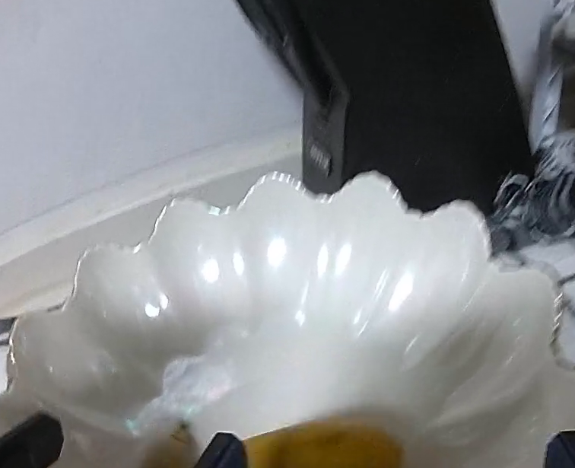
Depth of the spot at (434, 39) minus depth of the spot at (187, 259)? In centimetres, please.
-4.8

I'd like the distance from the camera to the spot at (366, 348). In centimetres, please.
24.8

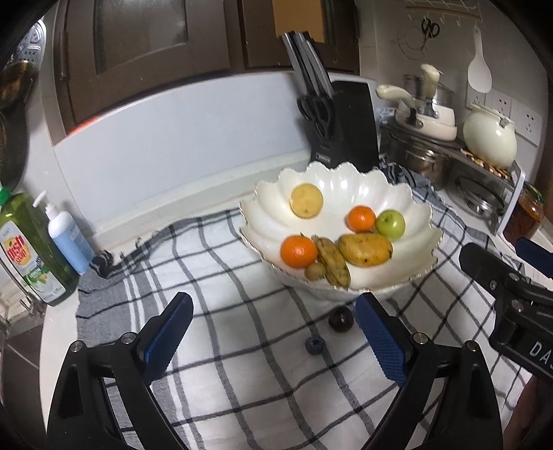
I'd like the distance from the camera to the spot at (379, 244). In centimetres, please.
25.2

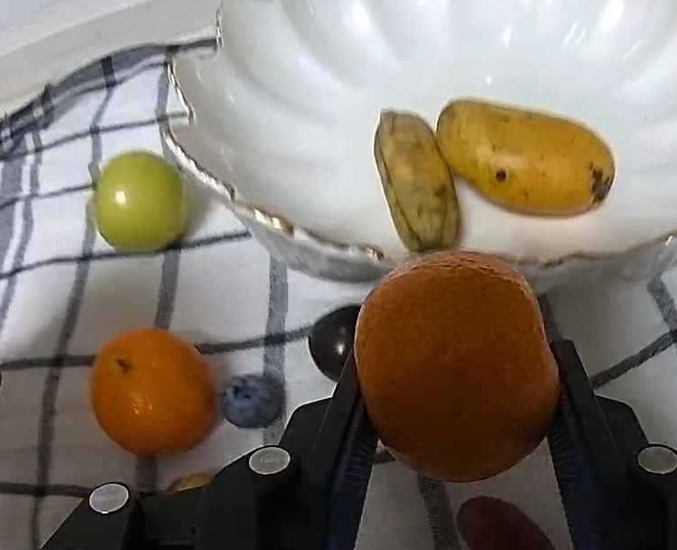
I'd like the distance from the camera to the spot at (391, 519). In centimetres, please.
17.0

